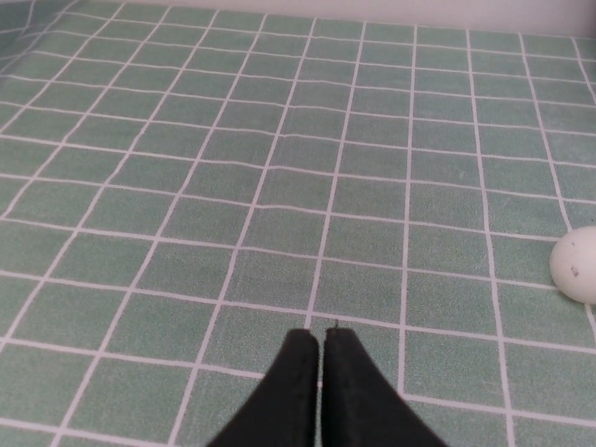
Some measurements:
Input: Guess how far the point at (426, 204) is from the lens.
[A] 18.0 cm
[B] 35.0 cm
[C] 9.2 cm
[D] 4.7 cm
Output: [B]
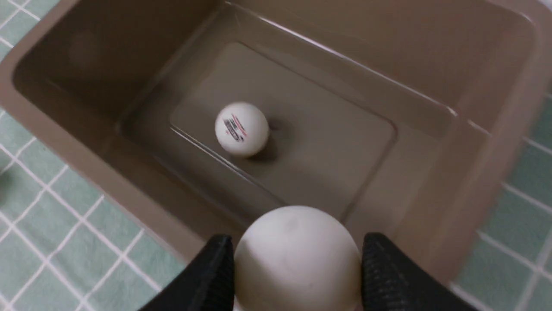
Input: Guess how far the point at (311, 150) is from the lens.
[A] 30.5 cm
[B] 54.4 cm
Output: [A]
